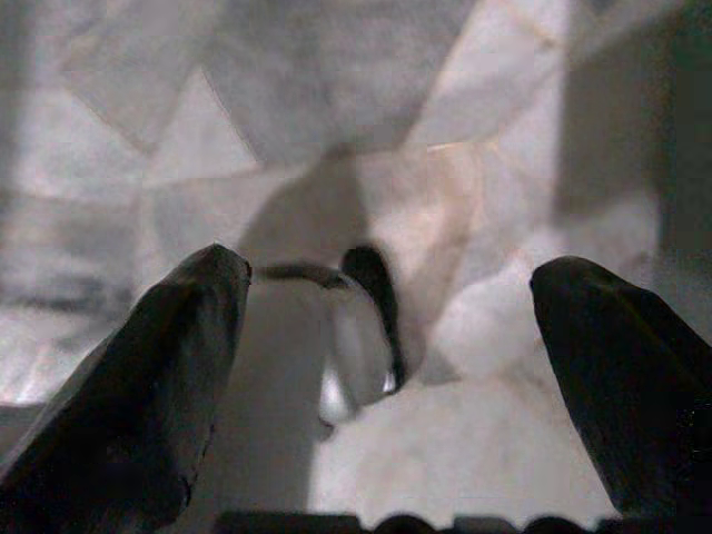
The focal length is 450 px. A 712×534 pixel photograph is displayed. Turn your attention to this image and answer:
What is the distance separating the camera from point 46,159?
2.104 ft

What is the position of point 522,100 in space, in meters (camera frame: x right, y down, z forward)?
(0.213, -0.208, 0.576)

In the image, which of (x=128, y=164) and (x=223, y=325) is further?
(x=128, y=164)

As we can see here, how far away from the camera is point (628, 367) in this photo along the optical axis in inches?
2.71

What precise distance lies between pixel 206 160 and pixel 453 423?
494 mm

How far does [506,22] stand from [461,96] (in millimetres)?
106

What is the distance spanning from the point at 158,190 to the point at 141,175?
0.033 metres

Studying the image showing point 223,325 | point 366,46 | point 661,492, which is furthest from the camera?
point 366,46

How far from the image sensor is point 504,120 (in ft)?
1.901

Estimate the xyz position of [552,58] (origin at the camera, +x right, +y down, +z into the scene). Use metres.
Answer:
(0.249, -0.260, 0.568)

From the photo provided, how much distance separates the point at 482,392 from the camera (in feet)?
2.014

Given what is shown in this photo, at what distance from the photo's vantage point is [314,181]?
0.602 metres

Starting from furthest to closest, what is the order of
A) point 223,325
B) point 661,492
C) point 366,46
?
point 366,46 → point 223,325 → point 661,492

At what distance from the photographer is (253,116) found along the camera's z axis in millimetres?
603

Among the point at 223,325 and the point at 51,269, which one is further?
the point at 51,269

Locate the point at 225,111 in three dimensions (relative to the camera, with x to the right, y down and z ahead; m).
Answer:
(-0.176, -0.204, 0.607)

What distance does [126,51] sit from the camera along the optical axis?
0.620 m

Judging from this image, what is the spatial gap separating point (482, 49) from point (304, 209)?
1.011 ft

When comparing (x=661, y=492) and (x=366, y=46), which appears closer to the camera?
(x=661, y=492)

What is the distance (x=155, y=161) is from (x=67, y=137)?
13.7 centimetres

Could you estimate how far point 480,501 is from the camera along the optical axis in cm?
61.9

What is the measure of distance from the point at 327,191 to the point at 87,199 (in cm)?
34.5

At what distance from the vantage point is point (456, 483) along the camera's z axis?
0.622 m
